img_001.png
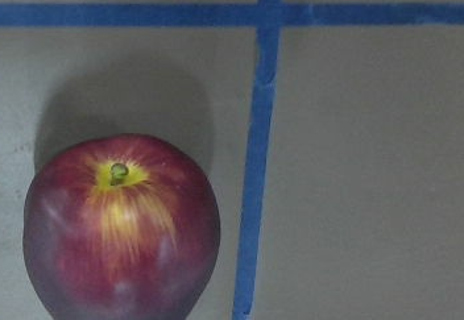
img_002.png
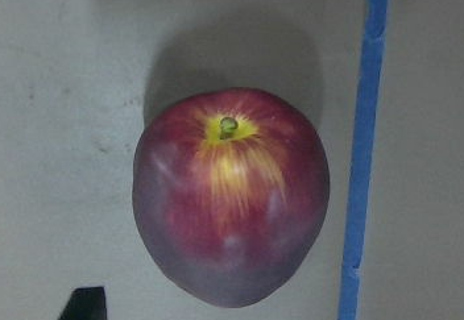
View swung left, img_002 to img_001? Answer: No.
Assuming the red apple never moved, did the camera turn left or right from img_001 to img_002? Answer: Left.
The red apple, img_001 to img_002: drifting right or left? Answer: Right.
